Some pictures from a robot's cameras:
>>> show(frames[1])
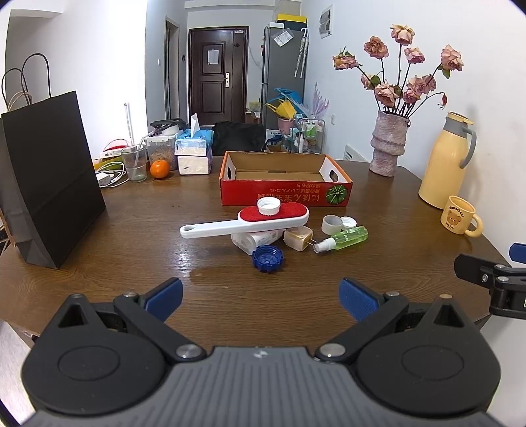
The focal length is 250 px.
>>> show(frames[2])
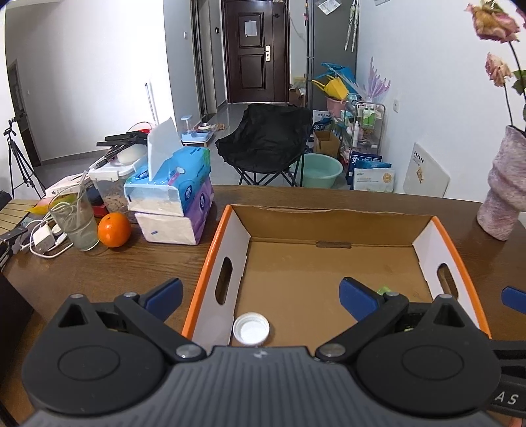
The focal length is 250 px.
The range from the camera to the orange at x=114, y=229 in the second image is 14.5 inches.
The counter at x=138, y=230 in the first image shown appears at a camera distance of 19.8 inches.
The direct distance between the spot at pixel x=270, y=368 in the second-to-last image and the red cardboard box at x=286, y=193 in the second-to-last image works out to 21.7 inches.
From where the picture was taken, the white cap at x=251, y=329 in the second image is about 10.5 inches away.
